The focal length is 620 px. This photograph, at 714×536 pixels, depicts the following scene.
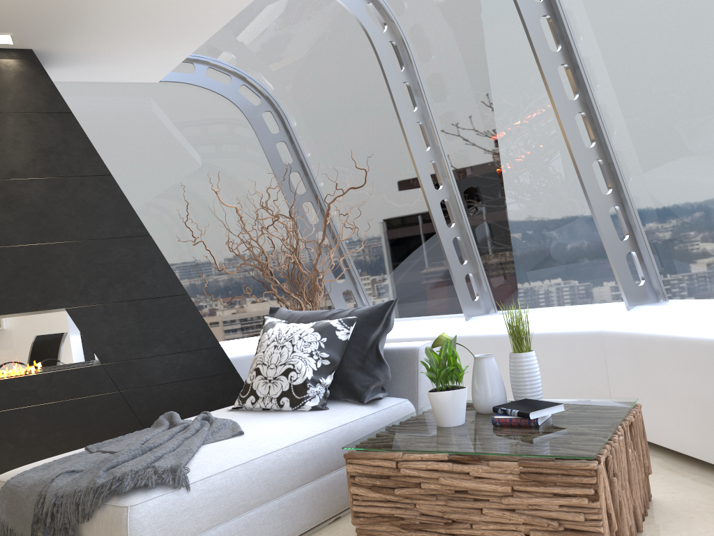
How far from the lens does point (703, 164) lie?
10.0ft

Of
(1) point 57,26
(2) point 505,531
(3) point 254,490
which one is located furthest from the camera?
(1) point 57,26

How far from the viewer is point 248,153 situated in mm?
5564

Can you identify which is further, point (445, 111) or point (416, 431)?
point (445, 111)

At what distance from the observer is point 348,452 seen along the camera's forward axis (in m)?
2.44

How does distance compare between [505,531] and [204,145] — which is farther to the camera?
[204,145]

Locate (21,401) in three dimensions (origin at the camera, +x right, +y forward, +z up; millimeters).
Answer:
(-2132, 3926, -848)

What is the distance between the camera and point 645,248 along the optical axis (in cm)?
375

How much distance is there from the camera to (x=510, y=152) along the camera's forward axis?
13.8 feet

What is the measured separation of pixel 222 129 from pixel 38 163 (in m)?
1.77

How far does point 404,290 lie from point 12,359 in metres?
3.02

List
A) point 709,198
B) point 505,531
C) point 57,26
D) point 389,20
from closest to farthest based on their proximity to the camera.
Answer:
point 505,531 → point 709,198 → point 57,26 → point 389,20

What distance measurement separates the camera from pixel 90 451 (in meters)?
2.73

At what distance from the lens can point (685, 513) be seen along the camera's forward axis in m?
2.43

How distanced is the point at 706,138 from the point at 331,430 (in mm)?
2271

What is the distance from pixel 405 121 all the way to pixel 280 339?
75.2 inches

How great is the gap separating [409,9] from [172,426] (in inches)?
123

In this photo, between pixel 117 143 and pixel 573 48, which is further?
pixel 117 143

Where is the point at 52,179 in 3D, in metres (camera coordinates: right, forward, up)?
(-2.02, 4.10, 0.59)

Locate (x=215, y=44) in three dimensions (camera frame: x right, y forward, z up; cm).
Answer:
(-119, 519, 188)

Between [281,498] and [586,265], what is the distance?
260 cm

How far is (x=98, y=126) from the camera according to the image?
5.11 metres

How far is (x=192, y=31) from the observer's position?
4165 mm
